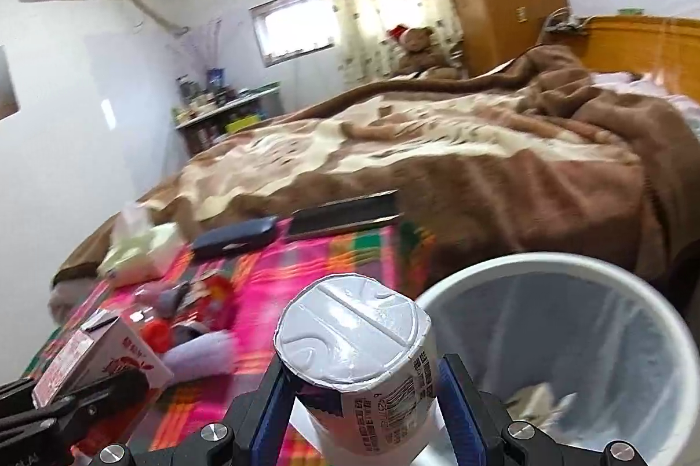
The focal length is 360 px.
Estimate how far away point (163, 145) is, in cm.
202.8
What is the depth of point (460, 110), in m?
1.102
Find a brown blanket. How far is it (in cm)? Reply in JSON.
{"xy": [523, 158], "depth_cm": 60.6}
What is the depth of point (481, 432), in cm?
7.6
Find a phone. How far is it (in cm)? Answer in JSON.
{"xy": [372, 211], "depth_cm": 45.6}
